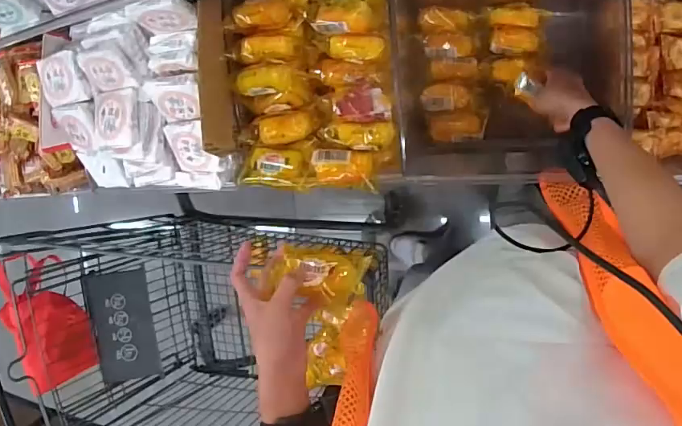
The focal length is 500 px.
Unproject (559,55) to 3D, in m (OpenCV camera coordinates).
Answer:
(0.423, -0.312, 0.868)

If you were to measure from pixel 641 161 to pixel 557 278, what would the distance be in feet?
0.488

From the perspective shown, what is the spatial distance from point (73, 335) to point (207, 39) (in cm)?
64.5

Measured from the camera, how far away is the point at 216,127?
633 mm

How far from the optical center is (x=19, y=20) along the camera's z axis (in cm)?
52.0

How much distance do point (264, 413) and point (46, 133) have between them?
0.544 m

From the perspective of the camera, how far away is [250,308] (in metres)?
0.507

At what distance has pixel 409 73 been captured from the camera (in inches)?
29.32

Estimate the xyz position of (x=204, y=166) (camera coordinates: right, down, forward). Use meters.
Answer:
(-0.197, -0.065, 0.693)

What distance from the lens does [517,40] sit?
701mm

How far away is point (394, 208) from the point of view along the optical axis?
1.338m

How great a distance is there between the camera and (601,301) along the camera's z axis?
36.7 centimetres

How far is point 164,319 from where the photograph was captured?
1107 mm

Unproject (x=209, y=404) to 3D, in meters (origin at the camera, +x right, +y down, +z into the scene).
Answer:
(-0.304, 0.427, 1.030)

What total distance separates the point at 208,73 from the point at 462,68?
15.20 inches

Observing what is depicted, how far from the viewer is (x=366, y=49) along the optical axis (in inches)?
24.13
